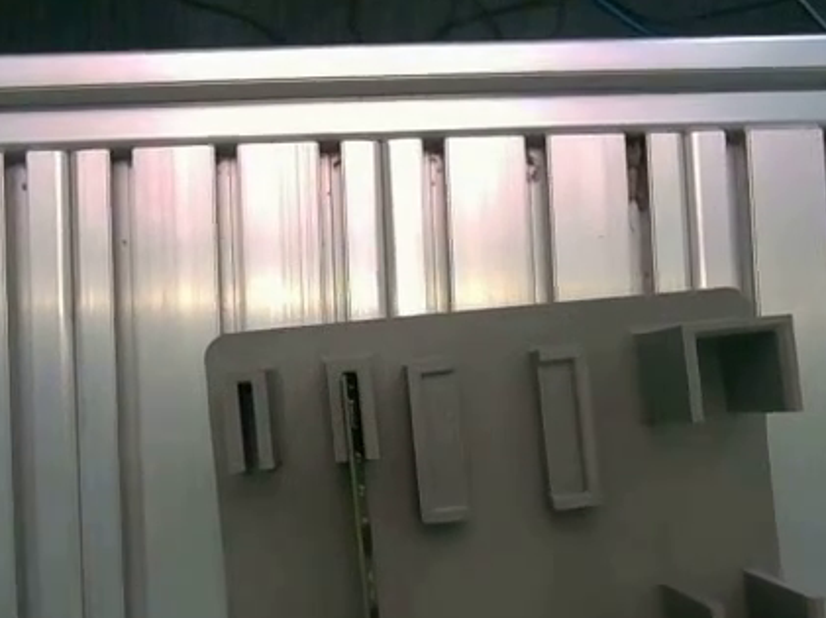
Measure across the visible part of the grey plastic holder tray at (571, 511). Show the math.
Actual span ~ 20.5 cm
Edge pixels: (227, 577), (774, 528)
Apparent span = sqrt((774 - 227)**2 + (577 - 528)**2) = 549 px
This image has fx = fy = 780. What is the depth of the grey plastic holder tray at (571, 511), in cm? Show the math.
Depth = focal length * actual span / apparent span = 780 * 20.5 / 549 = 29.1 cm
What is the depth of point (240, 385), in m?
0.27
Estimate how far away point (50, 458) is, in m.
0.29
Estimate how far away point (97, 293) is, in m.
0.29
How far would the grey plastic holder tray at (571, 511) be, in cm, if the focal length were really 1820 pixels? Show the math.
Depth = focal length * actual span / apparent span = 1820 * 20.5 / 549 = 68.0 cm
